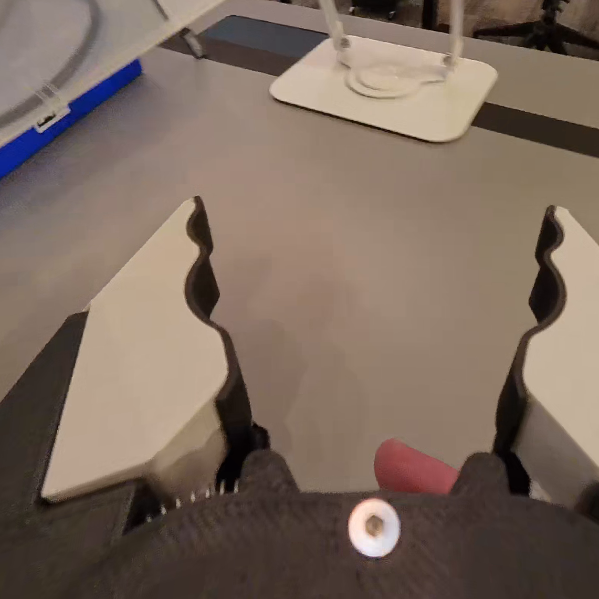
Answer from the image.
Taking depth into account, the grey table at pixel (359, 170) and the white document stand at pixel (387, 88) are 5.0 inches apart.
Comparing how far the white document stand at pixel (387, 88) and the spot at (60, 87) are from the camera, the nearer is the spot at (60, 87).
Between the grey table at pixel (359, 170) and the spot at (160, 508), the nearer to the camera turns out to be the spot at (160, 508).
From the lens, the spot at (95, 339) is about 3.5 inches away.
